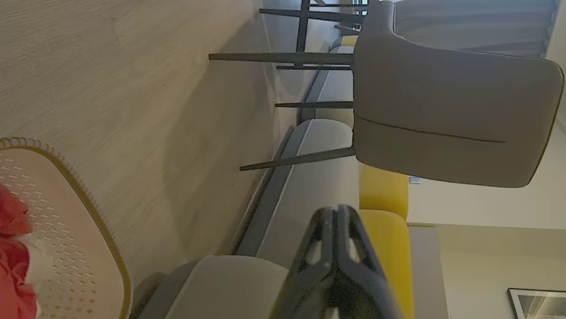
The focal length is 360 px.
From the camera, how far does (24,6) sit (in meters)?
0.552

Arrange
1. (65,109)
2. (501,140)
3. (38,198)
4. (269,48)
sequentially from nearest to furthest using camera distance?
(38,198) → (65,109) → (501,140) → (269,48)

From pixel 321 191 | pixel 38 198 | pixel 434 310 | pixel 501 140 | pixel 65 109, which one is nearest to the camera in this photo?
pixel 38 198

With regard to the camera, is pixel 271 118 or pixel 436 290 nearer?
pixel 271 118

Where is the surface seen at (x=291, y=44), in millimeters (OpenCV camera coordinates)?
(47, -575, 1823)

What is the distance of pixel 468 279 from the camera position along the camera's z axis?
2363 millimetres

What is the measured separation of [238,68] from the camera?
1.241 meters

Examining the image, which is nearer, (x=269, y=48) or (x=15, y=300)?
(x=15, y=300)

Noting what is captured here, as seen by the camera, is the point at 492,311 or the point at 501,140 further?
the point at 492,311

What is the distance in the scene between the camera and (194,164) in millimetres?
994

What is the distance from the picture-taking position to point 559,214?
232.1 centimetres

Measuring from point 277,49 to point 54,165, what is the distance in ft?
4.217

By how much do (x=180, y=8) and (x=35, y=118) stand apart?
1.535ft

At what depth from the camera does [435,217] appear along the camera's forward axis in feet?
8.104

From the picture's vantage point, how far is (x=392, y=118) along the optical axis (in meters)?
0.998

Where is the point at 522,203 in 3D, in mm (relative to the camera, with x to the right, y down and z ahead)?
(1795, 329, 2438)

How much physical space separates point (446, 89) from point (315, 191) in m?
0.649

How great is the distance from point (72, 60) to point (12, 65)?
0.342 feet

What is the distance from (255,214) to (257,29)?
68.5 centimetres

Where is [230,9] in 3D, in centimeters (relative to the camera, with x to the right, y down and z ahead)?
(-16.0, -46.8, 117.3)

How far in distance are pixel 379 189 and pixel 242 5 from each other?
1.500 m

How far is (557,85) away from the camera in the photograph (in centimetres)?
74.6

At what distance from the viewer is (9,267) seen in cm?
48.7
